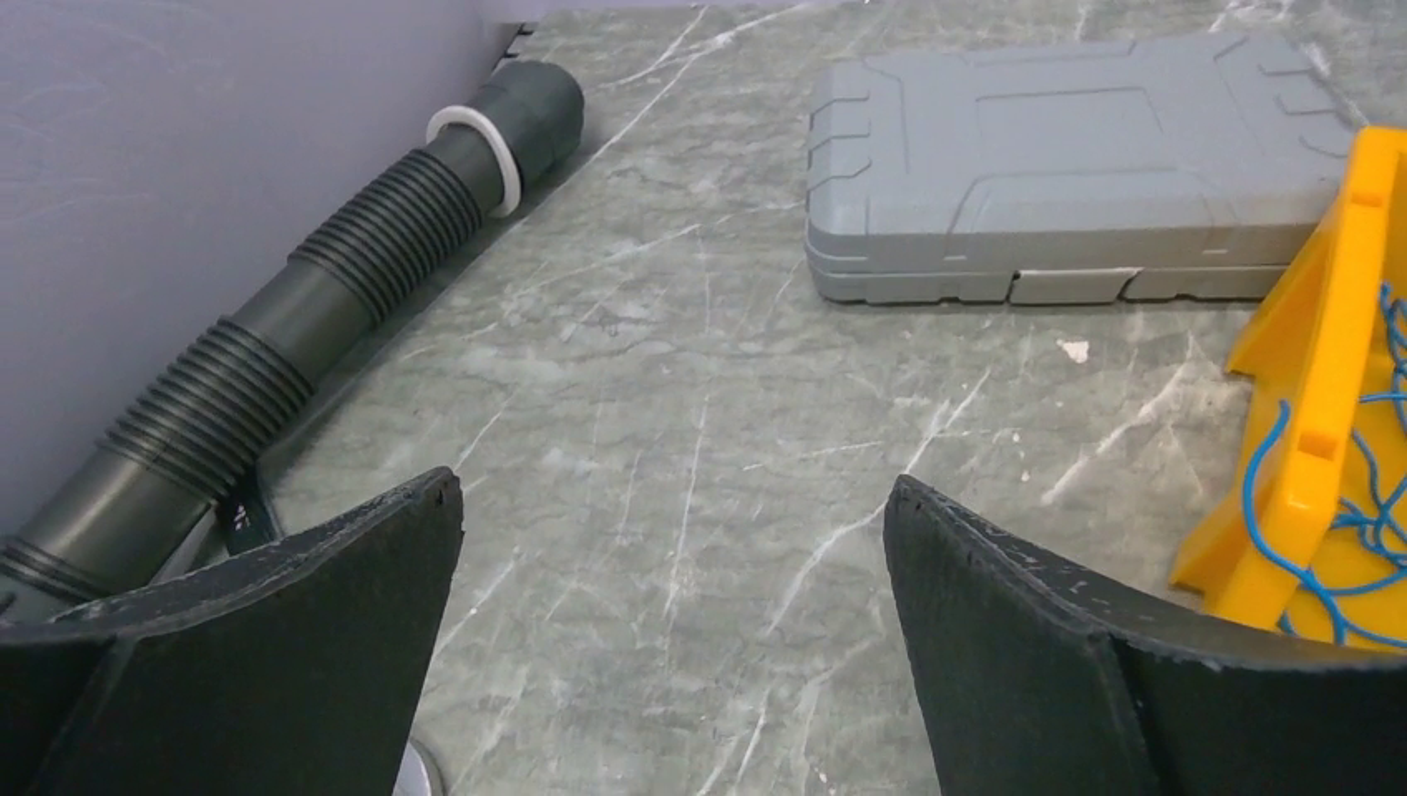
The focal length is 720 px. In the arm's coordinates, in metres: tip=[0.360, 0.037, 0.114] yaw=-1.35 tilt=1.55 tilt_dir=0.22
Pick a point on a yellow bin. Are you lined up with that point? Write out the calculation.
Yellow bin: at (1311, 347)
Spot straight below the gripper: (724, 651)
Offset right in the picture ≈ 0.155 m
Offset up in the picture ≈ 0.041 m
Picture right, in the arm's axes = (cos(yaw), sin(yaw)) = (cos(-1.35), sin(-1.35)) = (0.219, -0.976)
Picture up, in the arm's axes = (-sin(yaw), cos(yaw)) = (0.976, 0.219)
Move = offset right × picture right + offset up × picture up = 0.155 × (0.219, -0.976) + 0.041 × (0.976, 0.219) = (0.074, -0.142) m
Goal = tip + move = (0.360, 0.037) + (0.074, -0.142) = (0.434, -0.105) m
Distance to move = √(0.074² + (-0.142)²) = 0.160 m
Lined up (within 0.02 m)? 0.160 ≥ 0.02, so no
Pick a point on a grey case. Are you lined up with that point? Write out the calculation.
Grey case: at (1100, 173)
Spot straight below the gripper: (724, 651)
Offset right in the picture ≈ 0.146 m
Offset up in the picture ≈ 0.148 m
Picture right, in the arm's axes = (cos(yaw), sin(yaw)) = (cos(-1.35), sin(-1.35)) = (0.219, -0.976)
Picture up, in the arm's axes = (-sin(yaw), cos(yaw)) = (0.976, 0.219)
Move = offset right × picture right + offset up × picture up = 0.146 × (0.219, -0.976) + 0.148 × (0.976, 0.219) = (0.176, -0.110) m
Goal = tip + move = (0.360, 0.037) + (0.176, -0.110) = (0.536, -0.073) m
Distance to move = √(0.176² + (-0.110)²) = 0.208 m
Lined up (within 0.02 m)? 0.208 ≥ 0.02, so no
